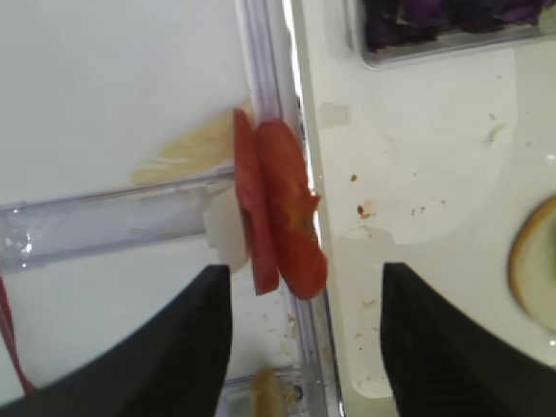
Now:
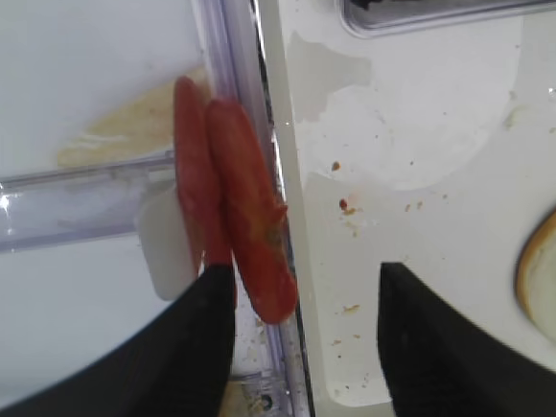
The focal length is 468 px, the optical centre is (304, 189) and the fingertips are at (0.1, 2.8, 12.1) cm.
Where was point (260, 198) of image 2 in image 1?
[300, 192]
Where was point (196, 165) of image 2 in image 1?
[251, 170]
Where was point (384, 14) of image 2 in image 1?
[390, 54]
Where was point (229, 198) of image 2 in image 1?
[272, 200]
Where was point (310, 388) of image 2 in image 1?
[338, 379]
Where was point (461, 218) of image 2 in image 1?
[458, 219]
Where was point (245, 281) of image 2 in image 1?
[283, 268]
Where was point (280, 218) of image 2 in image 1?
[315, 205]
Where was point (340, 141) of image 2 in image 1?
[357, 157]
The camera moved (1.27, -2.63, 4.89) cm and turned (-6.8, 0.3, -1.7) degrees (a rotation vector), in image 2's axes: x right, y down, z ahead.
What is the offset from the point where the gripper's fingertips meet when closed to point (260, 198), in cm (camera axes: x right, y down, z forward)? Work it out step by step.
Match in image 1: (300, 192)
Lens distortion: small
Without the rotation = (300, 192) rotated by (6.8, -0.3, 1.7) degrees = (298, 136)
Parallax in y = 136 − 198 = -62 px
Pixels from centre = 136 − 189 = -53 px
Depth = (focal length × move down − pixels from centre × move ahead) ÷ parallax = (468 × (-2.63) − (-53) × 4.89) ÷ (-62) = (-1230.84 − (-259.17)) ÷ (-62) = -971.67 ÷ (-62) = 15.7 cm
Right of the camera = (x − centre x) × depth ÷ focal length = (260 − 304) × 15.7 ÷ 468 = -1.5 cm
Down from the camera = (y − centre y) × depth ÷ focal length = (198 − 189) × 15.7 ÷ 468 = 0.3 cm
From the fingertips = (right, down, depth) − fingertips = (-1.5, 0.3, 15.7) − (0.1, 2.8, 12.1) = (-1.6, -2.5, 3.6) cm
Between the fingers? no
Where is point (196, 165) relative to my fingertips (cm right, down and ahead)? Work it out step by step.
Match in image 1: (251, 170)
Lens distortion: small
Without the rotation = (251, 170) rotated by (6.8, -0.3, 1.7) degrees = (249, 112)
Parallax in x = 249 − 196 = 53 px
Pixels from centre = 249 − 304 = -55 px
Depth = (focal length × move right − pixels from centre × move ahead) ÷ parallax = (468 × 1.27 − (-55) × 4.89) ÷ 53 = (594.36 − (-268.95)) ÷ 53 = 863.31 ÷ 53 = 16.3 cm
Right of the camera = (x − centre x) × depth ÷ focal length = (196 − 304) × 16.3 ÷ 468 = -3.8 cm
Down from the camera = (y − centre y) × depth ÷ focal length = (165 − 189) × 16.3 ÷ 468 = -0.8 cm
From the fingertips = (right, down, depth) − fingertips = (-3.8, -0.8, 16.3) − (0.1, 2.8, 12.1) = (-3.9, -3.6, 4.2) cm
Between the fingers? no
